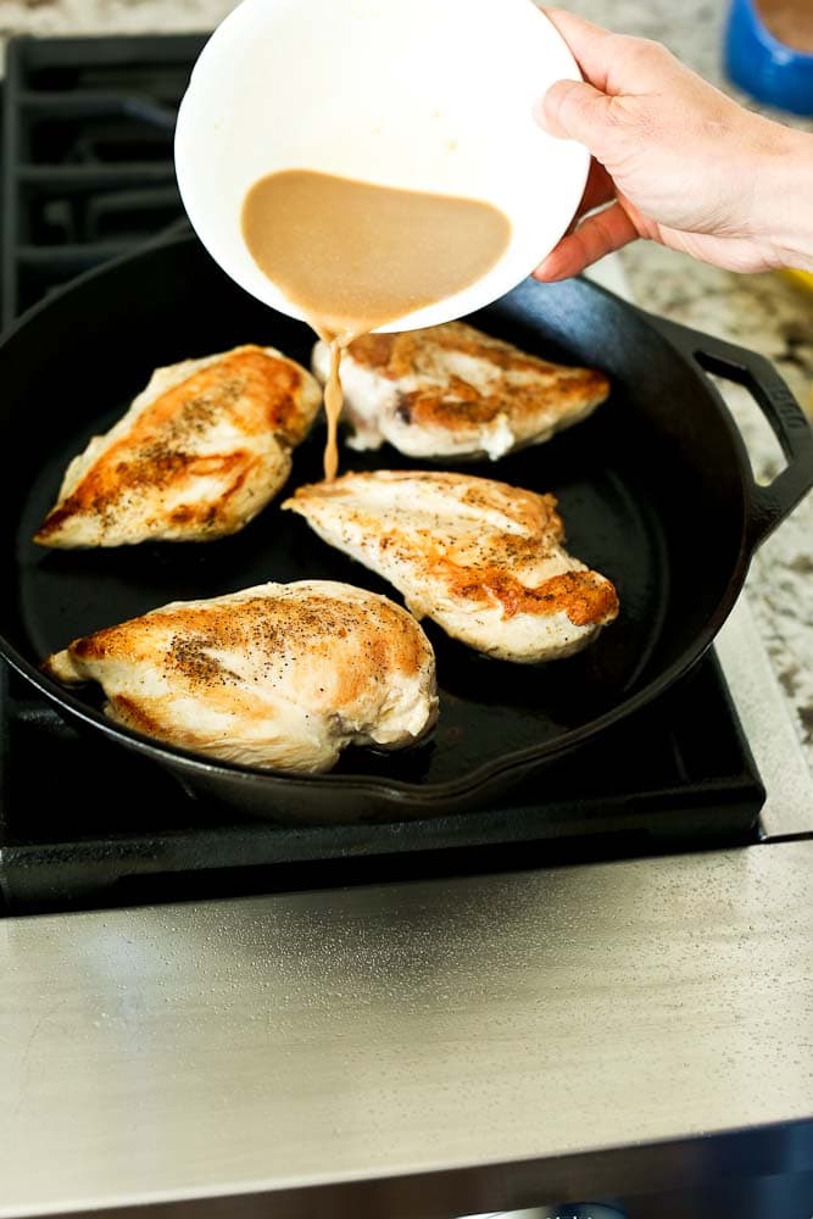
estimated depth of the chicken breast seen at (x=266, y=675) (cm):
83
the chicken breast seen at (x=266, y=675) span (cm):
17
